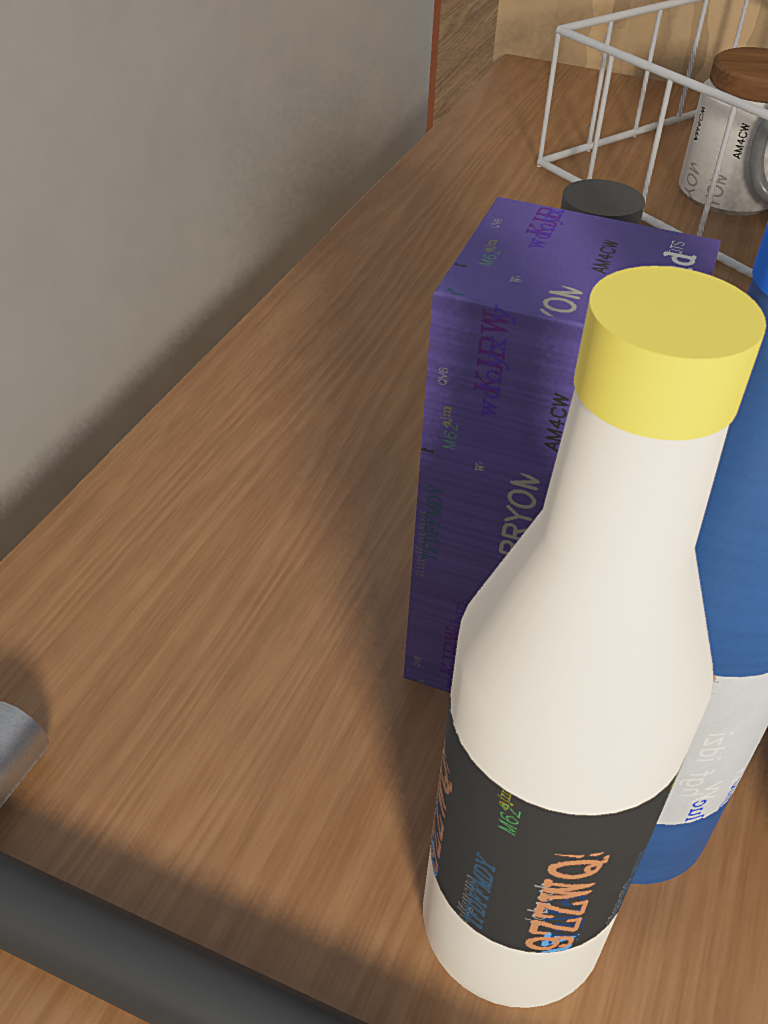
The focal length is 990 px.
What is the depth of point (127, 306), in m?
0.618
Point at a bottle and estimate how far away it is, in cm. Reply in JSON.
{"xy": [588, 647], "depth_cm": 20.3}
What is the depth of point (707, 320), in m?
0.169
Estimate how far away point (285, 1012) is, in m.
0.280
